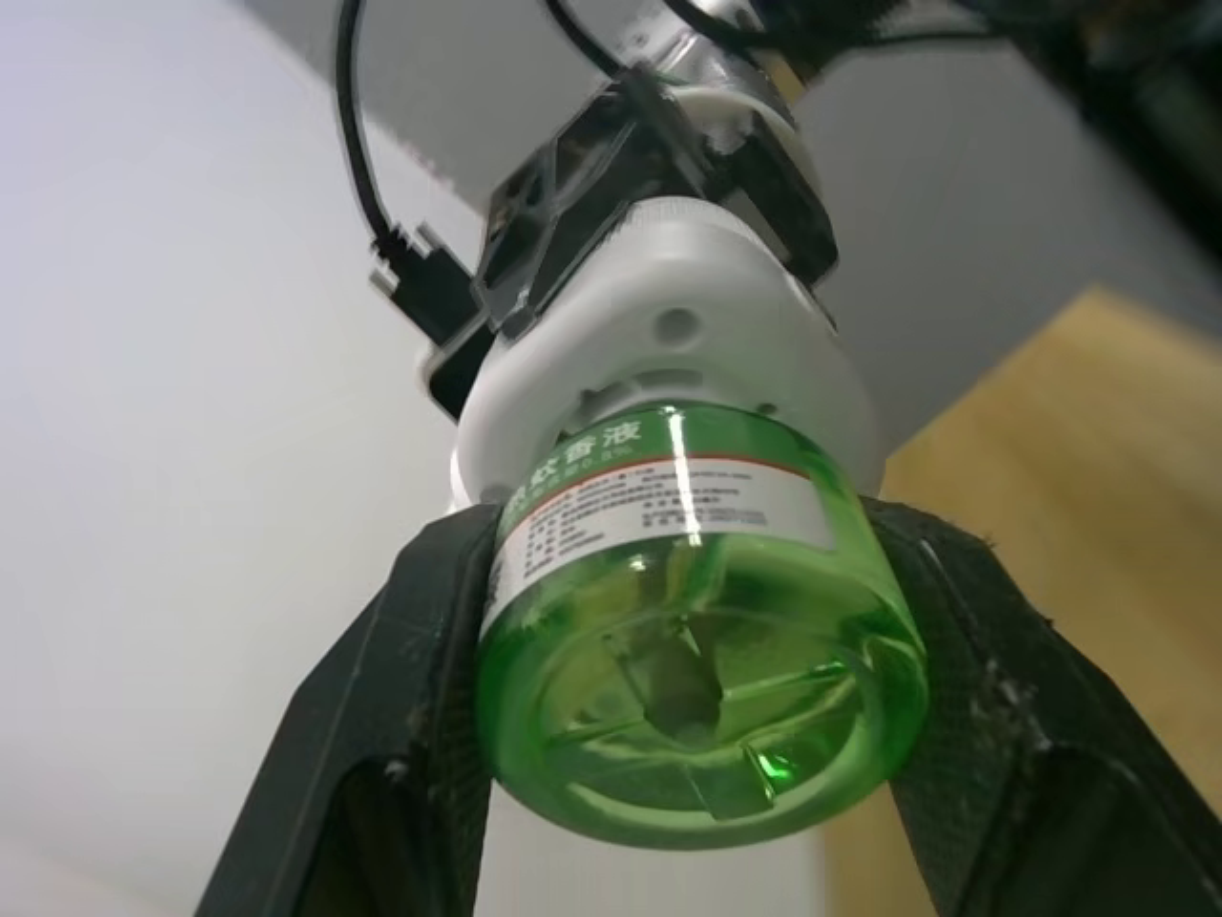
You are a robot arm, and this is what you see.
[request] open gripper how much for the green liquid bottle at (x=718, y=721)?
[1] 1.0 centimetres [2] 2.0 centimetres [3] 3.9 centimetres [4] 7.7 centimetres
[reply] 3
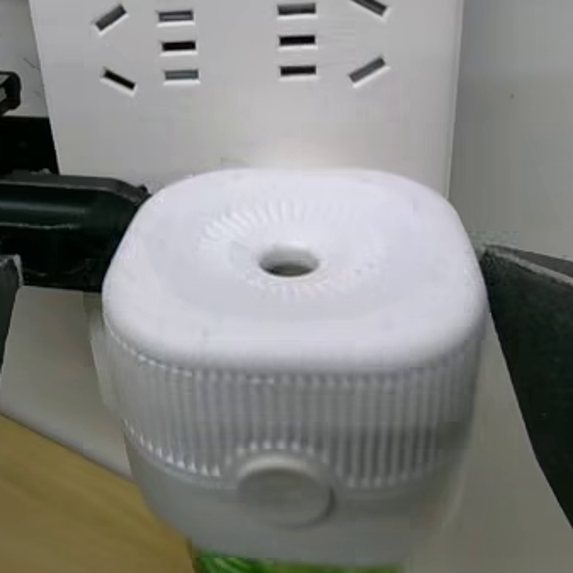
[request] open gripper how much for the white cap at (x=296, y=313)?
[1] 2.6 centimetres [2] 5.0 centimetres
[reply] 2
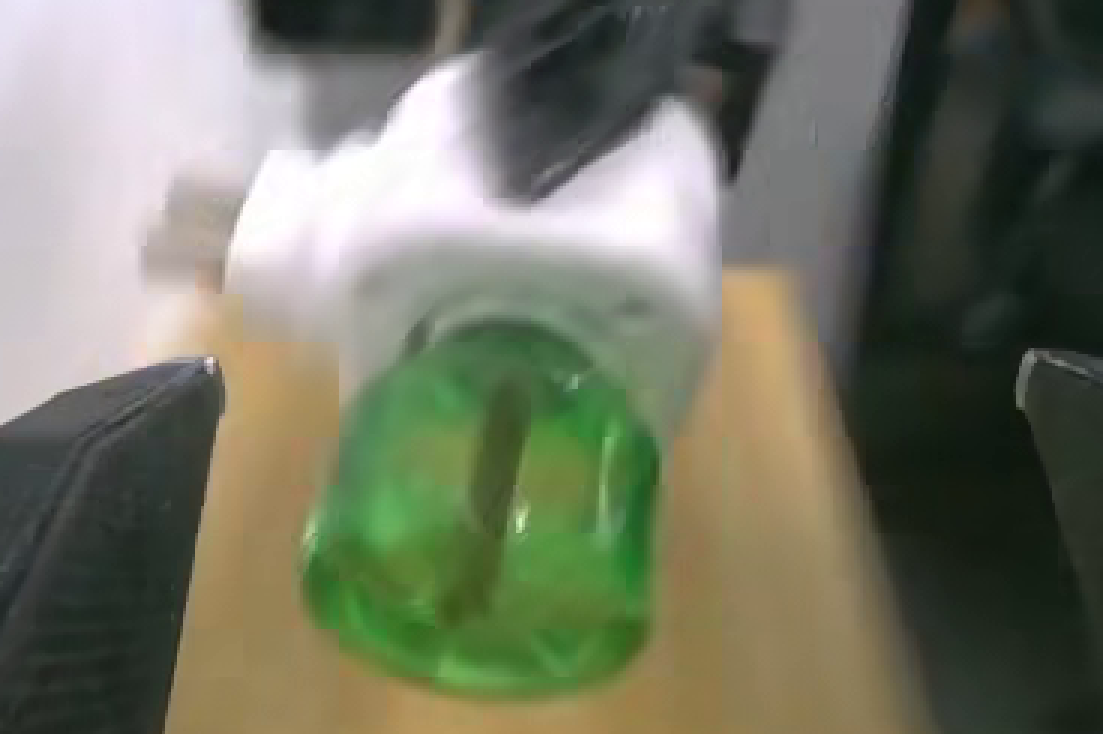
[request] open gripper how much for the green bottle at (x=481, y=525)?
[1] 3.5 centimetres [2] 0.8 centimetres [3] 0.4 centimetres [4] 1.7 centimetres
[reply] 1
